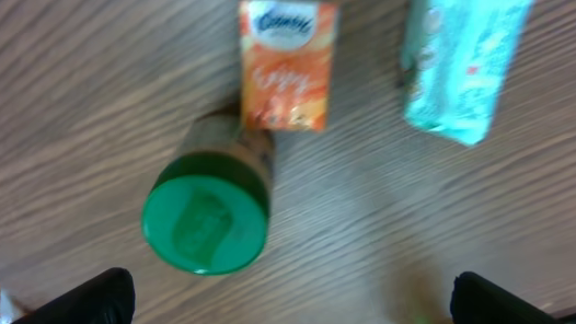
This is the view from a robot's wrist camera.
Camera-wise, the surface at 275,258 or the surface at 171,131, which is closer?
The surface at 171,131.

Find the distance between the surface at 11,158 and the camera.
264 mm.

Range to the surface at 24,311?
339 mm.

